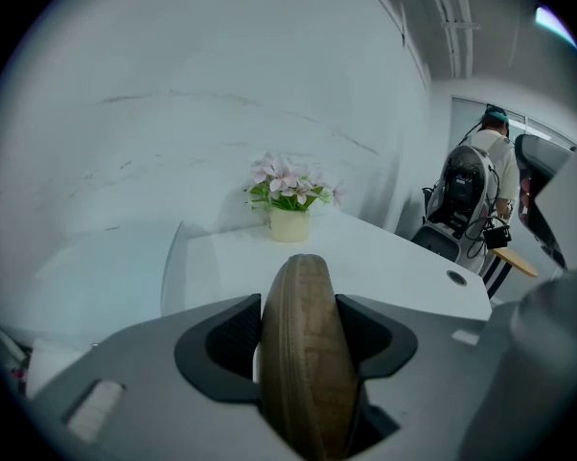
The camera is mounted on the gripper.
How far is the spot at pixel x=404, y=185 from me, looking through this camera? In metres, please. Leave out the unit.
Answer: 1.186
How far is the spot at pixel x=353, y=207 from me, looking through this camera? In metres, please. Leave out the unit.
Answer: 0.690
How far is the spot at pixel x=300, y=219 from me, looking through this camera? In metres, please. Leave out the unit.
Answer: 0.335
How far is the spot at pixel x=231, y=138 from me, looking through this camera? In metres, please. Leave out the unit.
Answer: 0.275
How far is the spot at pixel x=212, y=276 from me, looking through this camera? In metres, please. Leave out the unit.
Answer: 0.226
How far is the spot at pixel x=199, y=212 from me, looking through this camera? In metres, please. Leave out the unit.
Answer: 0.303
